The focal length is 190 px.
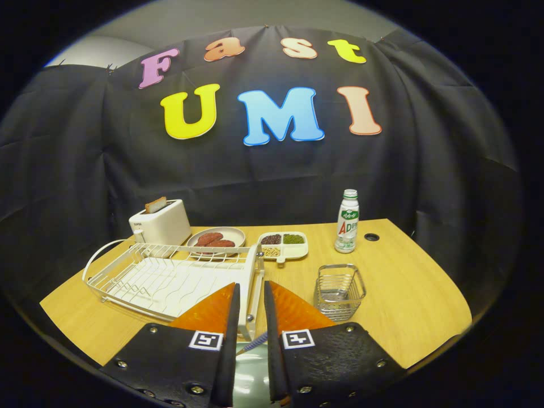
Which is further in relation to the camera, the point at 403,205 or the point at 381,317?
the point at 403,205

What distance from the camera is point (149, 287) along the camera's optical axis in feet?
1.135

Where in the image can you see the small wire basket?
(338, 291)

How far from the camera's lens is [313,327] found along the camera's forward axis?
75mm

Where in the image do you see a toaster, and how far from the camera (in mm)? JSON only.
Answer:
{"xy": [161, 222], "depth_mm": 501}

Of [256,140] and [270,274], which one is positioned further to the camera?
[256,140]

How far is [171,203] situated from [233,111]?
52.7 cm

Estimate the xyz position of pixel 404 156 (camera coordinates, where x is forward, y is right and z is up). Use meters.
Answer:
(0.718, 0.662, 0.276)

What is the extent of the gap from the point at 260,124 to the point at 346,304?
780 millimetres

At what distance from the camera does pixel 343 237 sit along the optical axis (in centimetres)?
48.4

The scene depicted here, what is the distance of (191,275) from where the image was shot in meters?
0.411

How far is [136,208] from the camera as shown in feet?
2.654

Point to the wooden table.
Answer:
(413, 294)

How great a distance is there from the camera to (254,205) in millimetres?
835

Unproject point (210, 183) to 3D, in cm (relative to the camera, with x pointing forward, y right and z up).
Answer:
(80.7, -27.7, 11.0)

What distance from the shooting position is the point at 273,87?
686 millimetres

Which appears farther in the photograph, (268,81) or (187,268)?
(268,81)

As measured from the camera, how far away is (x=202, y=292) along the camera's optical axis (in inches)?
13.77

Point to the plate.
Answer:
(249,377)

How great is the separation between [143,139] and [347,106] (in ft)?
3.301

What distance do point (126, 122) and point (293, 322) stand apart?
1.149 meters

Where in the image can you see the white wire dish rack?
(170,277)

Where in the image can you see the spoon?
(250, 346)
